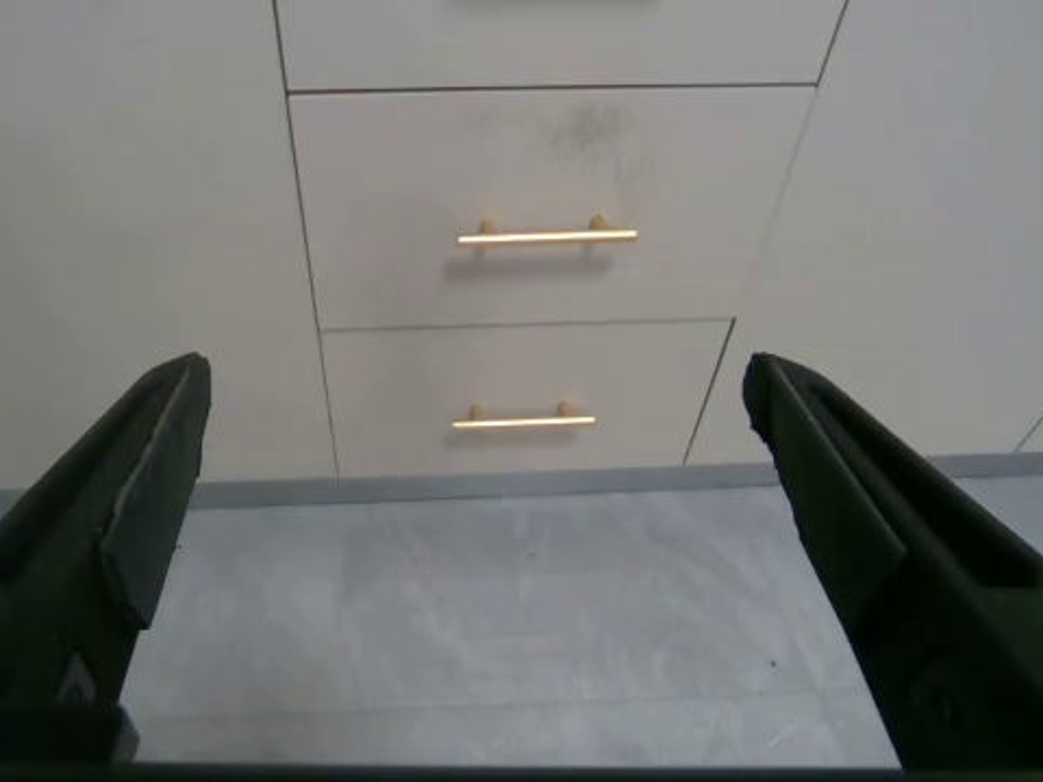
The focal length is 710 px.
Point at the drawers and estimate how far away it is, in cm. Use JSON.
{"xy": [546, 205], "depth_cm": 63.5}
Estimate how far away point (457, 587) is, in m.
0.782
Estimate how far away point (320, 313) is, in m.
0.697
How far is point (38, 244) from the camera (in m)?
0.622
